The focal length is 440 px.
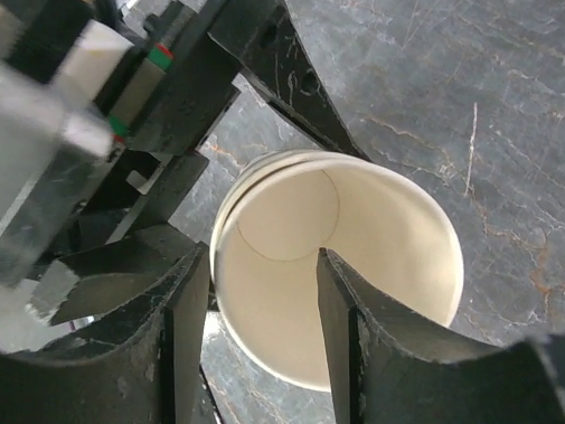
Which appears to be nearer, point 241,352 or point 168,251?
point 168,251

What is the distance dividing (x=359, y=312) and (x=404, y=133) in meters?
0.281

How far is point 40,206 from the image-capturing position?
7.8 cm

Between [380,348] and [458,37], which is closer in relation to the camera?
[380,348]

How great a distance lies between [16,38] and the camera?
0.069 meters

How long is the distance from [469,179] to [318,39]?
182mm

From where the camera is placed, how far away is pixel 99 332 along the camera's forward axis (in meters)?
0.081

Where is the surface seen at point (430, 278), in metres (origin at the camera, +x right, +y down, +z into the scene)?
(0.058, 0.026, 0.175)

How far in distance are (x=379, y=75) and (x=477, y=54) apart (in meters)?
0.074

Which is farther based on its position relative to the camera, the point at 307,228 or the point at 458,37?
the point at 458,37

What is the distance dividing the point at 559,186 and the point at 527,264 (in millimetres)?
57

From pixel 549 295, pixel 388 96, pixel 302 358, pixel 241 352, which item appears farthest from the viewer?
pixel 241 352

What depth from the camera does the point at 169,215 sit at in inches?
8.37

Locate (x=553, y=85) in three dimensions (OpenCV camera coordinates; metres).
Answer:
(0.186, -0.087, 0.302)

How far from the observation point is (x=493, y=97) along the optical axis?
319 millimetres

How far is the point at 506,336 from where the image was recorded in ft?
1.007

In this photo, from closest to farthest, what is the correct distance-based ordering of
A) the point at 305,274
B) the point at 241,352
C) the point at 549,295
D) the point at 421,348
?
the point at 421,348 < the point at 305,274 < the point at 549,295 < the point at 241,352

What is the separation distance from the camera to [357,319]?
0.297 ft

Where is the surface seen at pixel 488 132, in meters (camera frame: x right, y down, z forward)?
(0.150, -0.058, 0.320)

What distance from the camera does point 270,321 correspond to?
175mm

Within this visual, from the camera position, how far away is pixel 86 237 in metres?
0.178

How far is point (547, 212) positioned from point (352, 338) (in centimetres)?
26.5

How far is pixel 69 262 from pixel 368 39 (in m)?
0.318
